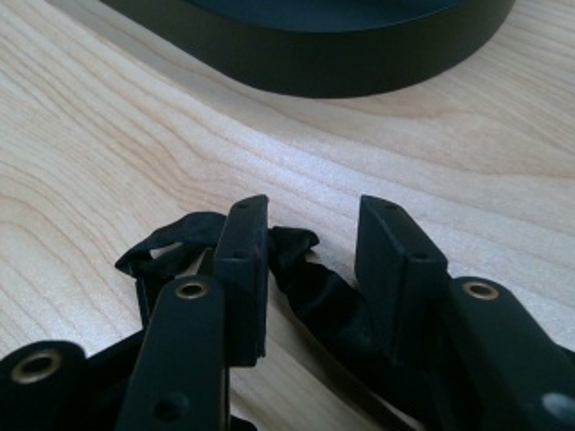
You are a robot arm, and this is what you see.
Operator: i need the depth for the surface at (279, 259)
No need to be exact.
Robot: 4 in
Operator: How far is the surface at (320, 166) from me, looking through this camera? No need to be exact.
Robot: 5 in
Operator: Distance of the surface at (496, 191) from the lens? No need to be exact.
Robot: 5 in
Operator: Looking at this photo, would you say the surface at (274, 194) is nearer to the camera than the surface at (8, 40)? Write 1 for yes and 0 for no.
Robot: 1
Operator: For this image, determine the depth of the surface at (17, 257). No need to be exact.
Robot: 5 in
Operator: Is the surface at (398, 387) out past 6.4 in from the camera? Write 1 for yes and 0 for no.
Robot: 0
Operator: The surface at (496, 191) to the surface at (17, 257), how far? No need to be exact.
Robot: 6 in
Operator: Compute the norm of the vector from the surface at (398, 387) to the surface at (320, 166). No need to be exact.
Robot: 3 in
